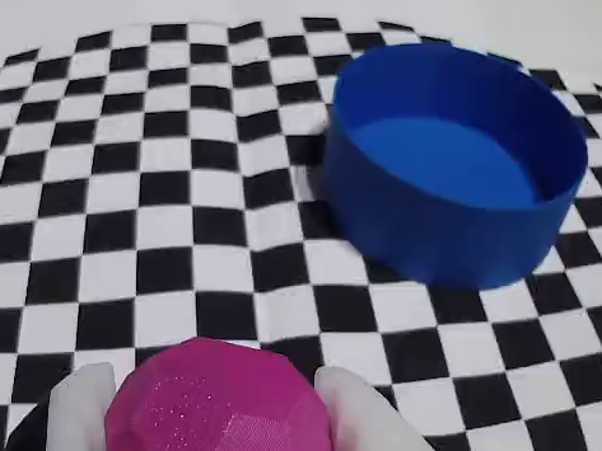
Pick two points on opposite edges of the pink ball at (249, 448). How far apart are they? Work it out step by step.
Real size: about 3.5 cm
Edge pixels: (107, 448), (331, 448)
Size in pixels = 331 - 107 = 224 px
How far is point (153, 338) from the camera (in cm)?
22.4
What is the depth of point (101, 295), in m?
0.235
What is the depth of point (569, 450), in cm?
19.3
